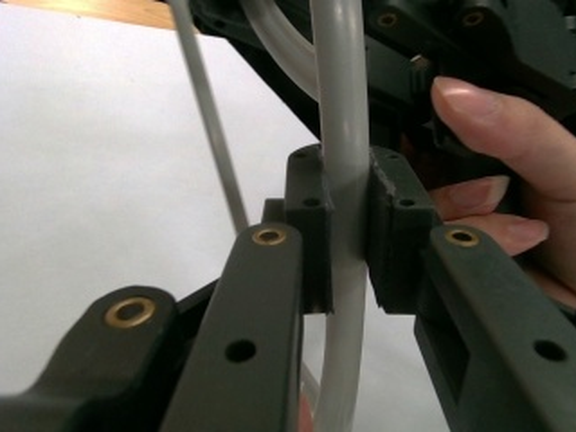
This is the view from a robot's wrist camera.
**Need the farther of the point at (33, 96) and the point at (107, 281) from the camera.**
That's the point at (33, 96).

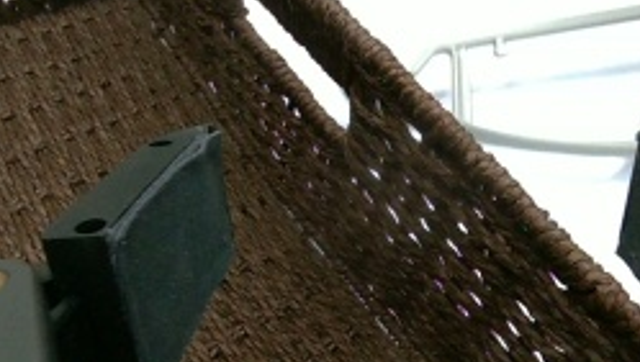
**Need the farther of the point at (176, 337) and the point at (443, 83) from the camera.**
That's the point at (443, 83).

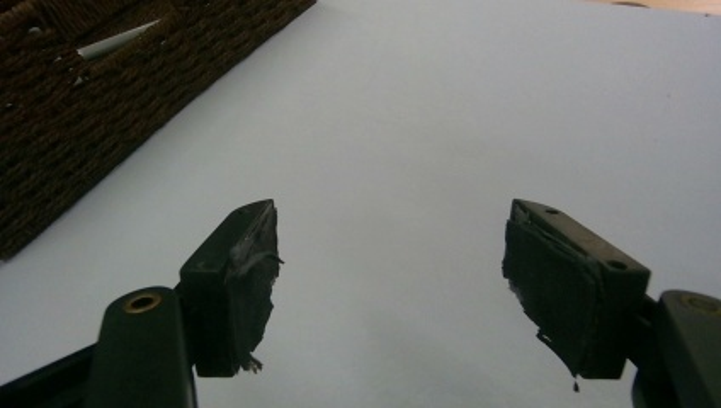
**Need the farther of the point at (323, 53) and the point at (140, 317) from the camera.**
That's the point at (323, 53).

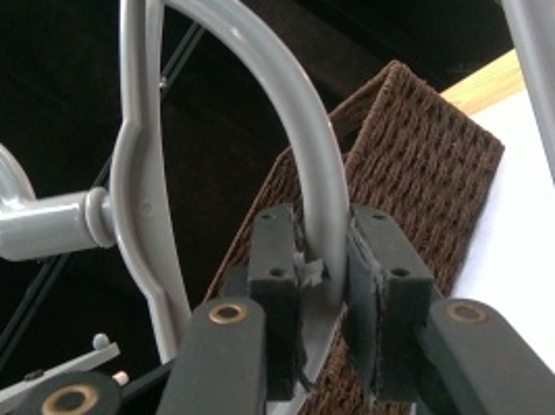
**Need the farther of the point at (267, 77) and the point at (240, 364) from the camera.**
That's the point at (267, 77).

